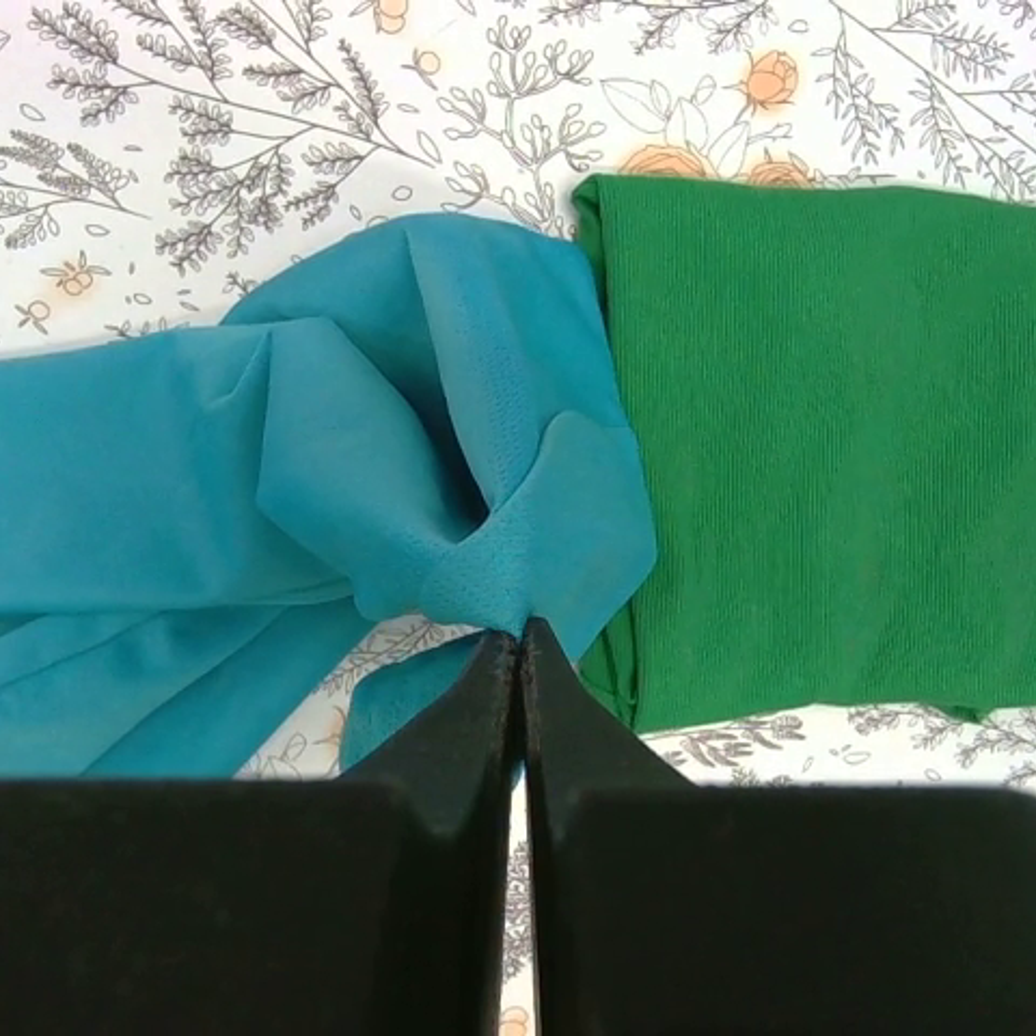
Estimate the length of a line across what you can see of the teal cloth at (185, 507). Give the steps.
True size ≈ 13.3 cm
Opposite edges: (135, 342), (257, 745)
Apparent size = √((257 − 135)² + (745 − 342)²) = 421 px
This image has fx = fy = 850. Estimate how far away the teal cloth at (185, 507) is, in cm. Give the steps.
Depth = focal length × true size / apparent size = 850 × 13.3 / 421 = 26.9 cm
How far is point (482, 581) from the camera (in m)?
0.146
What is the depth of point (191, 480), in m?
0.244
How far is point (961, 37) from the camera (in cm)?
29.7
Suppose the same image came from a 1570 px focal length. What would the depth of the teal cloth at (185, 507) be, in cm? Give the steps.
Depth = focal length × true size / apparent size = 1570 × 13.3 / 421 = 49.6 cm
